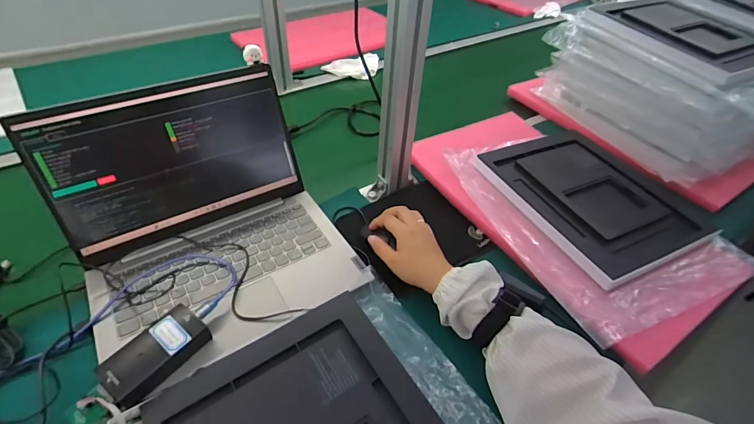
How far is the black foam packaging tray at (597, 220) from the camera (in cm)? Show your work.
Opposite edges: (475, 161), (718, 232)
Physical size: about 39.6 cm
Size in the image = sqrt((718 - 475)^2 + (232 - 161)^2) = 253 px
Focal length: about 390 px
Distance from the camera = focal length * physical size / size in the image = 390 * 39.6 / 253 = 61.0 cm
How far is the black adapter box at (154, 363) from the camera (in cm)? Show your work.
Opposite edges: (107, 396), (197, 316)
Physical size: about 13.0 cm
Size in the image = sqrt((197 - 107)^2 + (396 - 316)^2) = 120 px
Distance from the camera = focal length * physical size / size in the image = 390 * 13.0 / 120 = 42.2 cm
